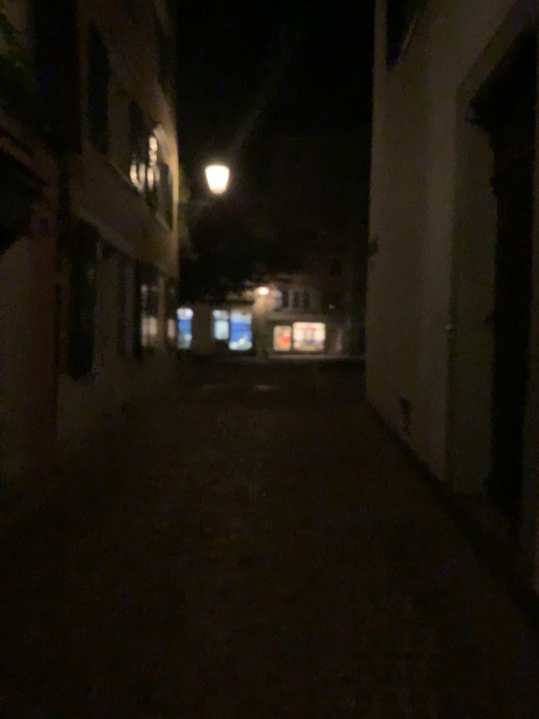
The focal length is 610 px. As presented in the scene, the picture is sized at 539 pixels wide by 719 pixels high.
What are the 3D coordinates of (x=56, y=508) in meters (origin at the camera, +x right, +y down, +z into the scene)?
(-1.56, 1.15, 4.47)

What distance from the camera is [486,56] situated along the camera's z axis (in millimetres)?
3914

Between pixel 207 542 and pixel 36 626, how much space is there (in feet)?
4.23

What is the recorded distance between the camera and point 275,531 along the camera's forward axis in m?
4.16

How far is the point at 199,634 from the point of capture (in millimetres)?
2875

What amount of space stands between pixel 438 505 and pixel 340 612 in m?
1.85

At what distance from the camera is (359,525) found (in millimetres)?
4254

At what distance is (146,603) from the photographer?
3.15m

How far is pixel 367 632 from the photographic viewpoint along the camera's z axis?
289cm

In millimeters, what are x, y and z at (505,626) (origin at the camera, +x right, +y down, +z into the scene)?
(1144, 1326, 2930)

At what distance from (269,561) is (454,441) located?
5.69 ft

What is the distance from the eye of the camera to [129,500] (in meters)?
4.73

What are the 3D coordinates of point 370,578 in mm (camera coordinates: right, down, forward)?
(580, 1287, 3443)

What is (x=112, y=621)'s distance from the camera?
297 cm

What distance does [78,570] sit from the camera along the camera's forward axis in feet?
11.5
